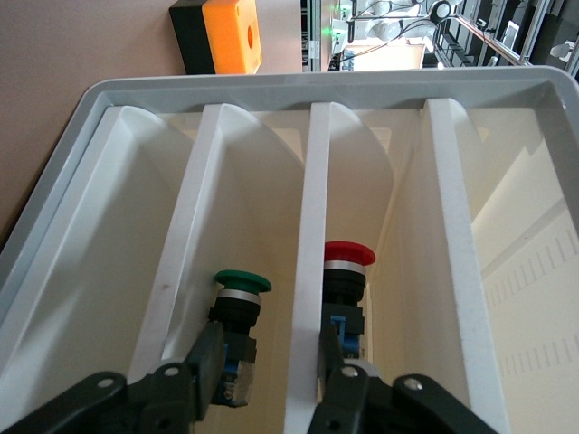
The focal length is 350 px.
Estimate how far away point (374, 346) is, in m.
0.34
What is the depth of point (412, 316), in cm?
20.8
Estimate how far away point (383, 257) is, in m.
0.32
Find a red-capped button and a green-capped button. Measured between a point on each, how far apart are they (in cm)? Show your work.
Red-capped button: pixel (338, 250), depth ≈ 21.2 cm
Green-capped button: pixel (233, 279), depth ≈ 22.3 cm
Offset in the image plane ≈ 6.8 cm
Depth offset = 22.3 - 21.2 = 1.1 cm
Total distance = √(offset in the image plane² + depth offset²) = √(6.8² + 1.1²) = 6.9 cm
